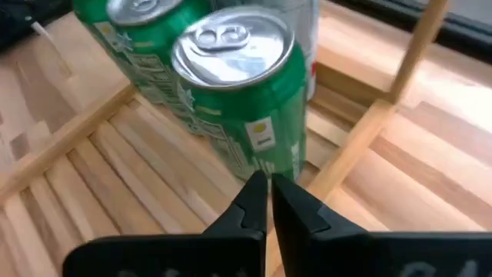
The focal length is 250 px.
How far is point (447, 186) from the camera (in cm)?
18.2
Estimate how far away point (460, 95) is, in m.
0.217
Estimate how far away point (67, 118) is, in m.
0.293
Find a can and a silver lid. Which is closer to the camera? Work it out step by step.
Can: pixel (151, 21), depth: about 13.6 cm
Silver lid: pixel (233, 48), depth: about 10.9 cm
Comparison: 10.9 < 13.6
Answer: silver lid
